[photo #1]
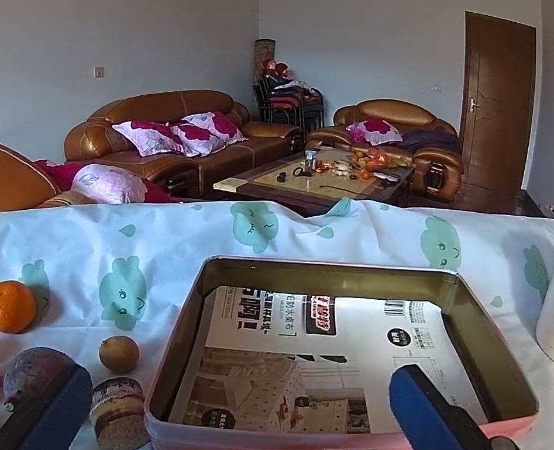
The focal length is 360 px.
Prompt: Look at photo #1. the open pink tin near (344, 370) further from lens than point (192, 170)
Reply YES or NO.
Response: NO

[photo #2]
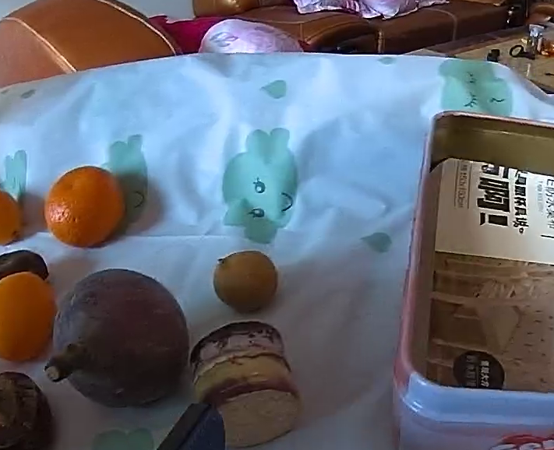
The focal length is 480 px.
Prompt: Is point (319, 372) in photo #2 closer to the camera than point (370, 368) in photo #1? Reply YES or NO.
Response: YES

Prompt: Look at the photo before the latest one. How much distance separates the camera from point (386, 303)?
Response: 28.4cm

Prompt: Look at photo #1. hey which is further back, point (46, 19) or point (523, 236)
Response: point (46, 19)

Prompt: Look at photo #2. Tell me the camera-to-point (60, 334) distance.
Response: 15.2cm

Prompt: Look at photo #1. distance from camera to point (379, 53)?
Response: 389.0cm

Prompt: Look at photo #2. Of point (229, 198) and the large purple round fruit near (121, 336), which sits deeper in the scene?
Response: point (229, 198)

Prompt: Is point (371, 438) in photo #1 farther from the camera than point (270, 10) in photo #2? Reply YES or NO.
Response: NO

